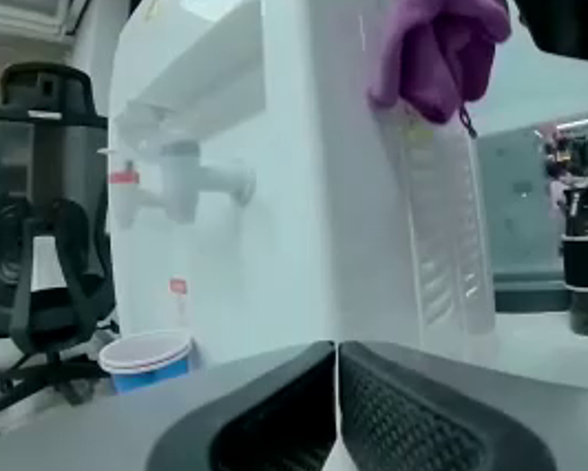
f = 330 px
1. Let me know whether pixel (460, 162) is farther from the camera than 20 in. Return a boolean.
false
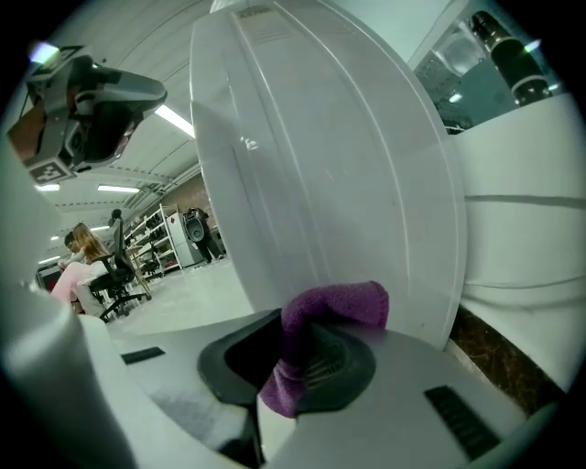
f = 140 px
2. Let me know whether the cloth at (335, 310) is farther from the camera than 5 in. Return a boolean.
false
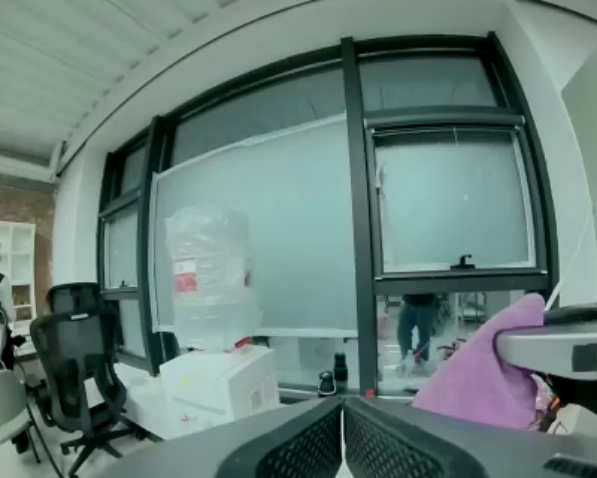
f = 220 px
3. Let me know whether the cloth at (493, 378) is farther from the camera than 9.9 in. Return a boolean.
false
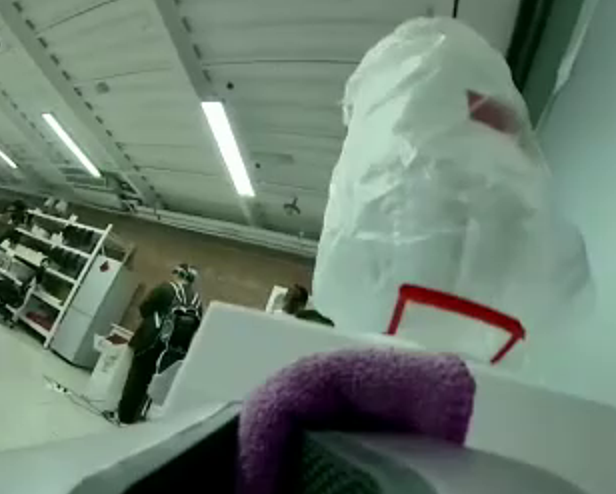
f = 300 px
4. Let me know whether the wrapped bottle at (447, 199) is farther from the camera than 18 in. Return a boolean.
false
